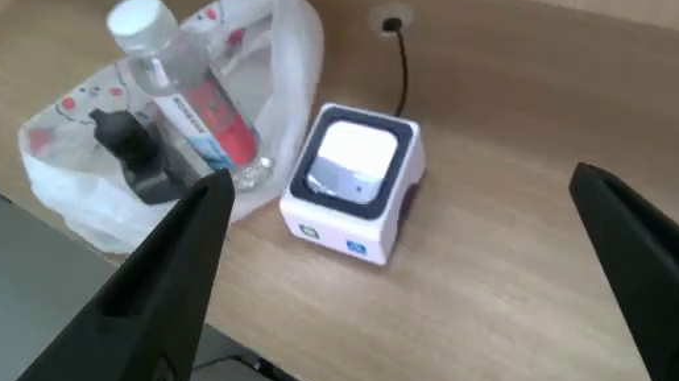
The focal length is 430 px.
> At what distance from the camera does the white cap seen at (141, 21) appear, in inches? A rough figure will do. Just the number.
11
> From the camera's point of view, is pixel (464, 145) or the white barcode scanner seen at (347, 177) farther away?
pixel (464, 145)
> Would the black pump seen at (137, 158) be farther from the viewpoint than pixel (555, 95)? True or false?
False.
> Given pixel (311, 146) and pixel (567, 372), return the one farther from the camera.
pixel (311, 146)
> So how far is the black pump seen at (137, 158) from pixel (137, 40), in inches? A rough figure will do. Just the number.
4
